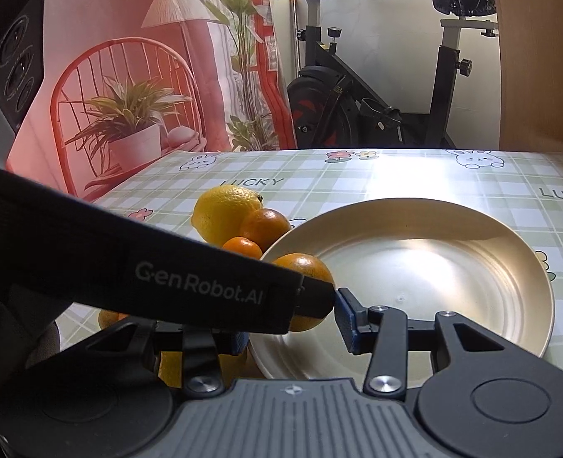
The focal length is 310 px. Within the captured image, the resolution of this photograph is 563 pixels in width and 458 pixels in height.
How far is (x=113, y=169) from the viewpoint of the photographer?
0.642 meters

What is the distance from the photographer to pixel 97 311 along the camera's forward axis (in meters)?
0.233

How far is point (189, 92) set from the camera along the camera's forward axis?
729 mm

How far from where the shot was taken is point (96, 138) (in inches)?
23.24

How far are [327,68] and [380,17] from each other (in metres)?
0.354

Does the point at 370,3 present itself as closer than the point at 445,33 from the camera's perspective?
No

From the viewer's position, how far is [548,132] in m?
0.364

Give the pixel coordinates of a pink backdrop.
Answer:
[129,48]

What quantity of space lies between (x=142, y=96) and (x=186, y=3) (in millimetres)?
299

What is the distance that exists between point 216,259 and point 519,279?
0.187 metres

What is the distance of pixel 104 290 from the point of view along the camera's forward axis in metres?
0.051

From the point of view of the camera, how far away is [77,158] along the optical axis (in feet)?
1.875

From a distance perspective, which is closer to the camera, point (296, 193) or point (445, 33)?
point (296, 193)

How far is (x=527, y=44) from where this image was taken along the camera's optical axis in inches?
12.41

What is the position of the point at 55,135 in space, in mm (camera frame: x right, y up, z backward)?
(-491, 194, -518)

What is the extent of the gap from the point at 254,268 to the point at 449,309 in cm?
14.8

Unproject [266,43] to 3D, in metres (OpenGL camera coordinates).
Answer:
(-0.059, 0.677, -0.995)

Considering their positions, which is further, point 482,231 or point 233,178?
point 233,178
